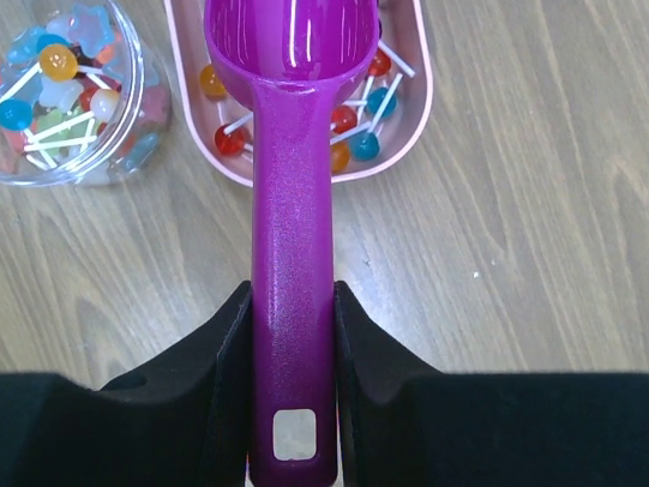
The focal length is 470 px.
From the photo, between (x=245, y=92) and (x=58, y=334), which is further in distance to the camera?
(x=58, y=334)

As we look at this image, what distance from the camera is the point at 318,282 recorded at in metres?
0.12

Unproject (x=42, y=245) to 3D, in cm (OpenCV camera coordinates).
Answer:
(-13.8, 0.1, 22.5)

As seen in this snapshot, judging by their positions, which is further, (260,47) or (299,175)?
(260,47)

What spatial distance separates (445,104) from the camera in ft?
0.78

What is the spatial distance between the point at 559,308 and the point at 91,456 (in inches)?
10.19

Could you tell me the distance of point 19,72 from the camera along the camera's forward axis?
0.661ft

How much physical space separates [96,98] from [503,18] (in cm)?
19.8

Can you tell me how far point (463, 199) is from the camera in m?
0.24

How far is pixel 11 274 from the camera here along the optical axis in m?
0.23

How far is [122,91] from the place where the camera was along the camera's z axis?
168 millimetres

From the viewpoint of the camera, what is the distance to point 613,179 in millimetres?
250

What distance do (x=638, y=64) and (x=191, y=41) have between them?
229 millimetres

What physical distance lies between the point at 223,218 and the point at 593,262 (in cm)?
19.6

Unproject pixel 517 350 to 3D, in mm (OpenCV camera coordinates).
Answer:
(103, 57, 255)

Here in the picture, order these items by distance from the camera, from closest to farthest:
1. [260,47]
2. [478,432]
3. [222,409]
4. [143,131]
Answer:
1. [478,432]
2. [222,409]
3. [260,47]
4. [143,131]

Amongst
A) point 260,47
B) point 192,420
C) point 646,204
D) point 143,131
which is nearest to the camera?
point 192,420

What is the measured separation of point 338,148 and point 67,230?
5.43 inches

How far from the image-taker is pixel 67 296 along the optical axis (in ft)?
0.75

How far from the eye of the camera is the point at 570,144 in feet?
0.81

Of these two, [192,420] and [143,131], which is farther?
[143,131]

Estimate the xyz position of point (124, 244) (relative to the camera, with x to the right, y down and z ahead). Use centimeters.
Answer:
(-9.9, 0.0, 22.9)

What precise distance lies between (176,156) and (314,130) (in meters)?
0.12
